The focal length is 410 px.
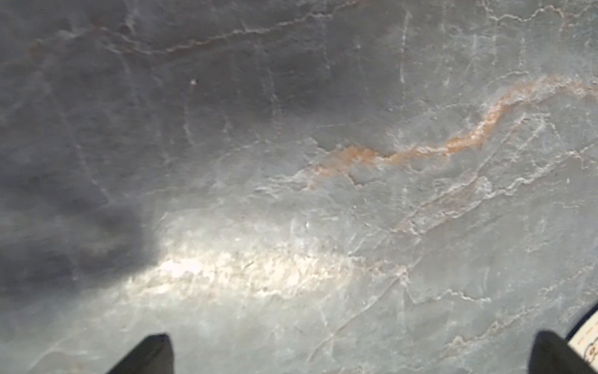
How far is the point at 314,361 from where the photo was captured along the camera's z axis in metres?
0.16

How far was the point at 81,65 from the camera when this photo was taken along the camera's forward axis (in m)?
0.10

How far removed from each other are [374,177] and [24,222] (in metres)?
0.10

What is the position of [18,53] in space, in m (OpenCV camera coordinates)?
(-0.061, -0.028, 0.093)

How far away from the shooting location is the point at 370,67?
0.13m

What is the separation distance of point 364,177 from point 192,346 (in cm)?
7.3

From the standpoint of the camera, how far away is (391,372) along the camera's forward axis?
0.18 meters

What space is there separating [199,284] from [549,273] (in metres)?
0.17

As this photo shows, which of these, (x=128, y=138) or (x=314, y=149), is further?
(x=314, y=149)

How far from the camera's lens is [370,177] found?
0.463ft

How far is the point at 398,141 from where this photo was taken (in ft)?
0.46

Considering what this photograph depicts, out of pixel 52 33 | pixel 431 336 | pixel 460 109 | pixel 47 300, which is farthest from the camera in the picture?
pixel 431 336

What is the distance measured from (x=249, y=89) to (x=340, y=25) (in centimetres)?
3.3

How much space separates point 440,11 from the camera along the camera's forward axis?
12.8 centimetres

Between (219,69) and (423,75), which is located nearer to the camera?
(219,69)

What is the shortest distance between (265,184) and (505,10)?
0.346ft

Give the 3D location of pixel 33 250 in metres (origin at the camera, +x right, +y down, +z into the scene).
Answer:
(-0.064, 0.013, 0.110)

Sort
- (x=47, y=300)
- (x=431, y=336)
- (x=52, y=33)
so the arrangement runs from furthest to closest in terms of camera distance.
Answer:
(x=431, y=336) → (x=47, y=300) → (x=52, y=33)

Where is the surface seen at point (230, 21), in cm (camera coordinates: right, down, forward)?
(-1.8, -4.1, 10.6)

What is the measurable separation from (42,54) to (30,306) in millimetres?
60

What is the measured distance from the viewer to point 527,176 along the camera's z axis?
0.17 meters

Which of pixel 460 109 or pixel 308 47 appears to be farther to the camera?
pixel 460 109

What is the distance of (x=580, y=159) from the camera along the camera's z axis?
184 millimetres
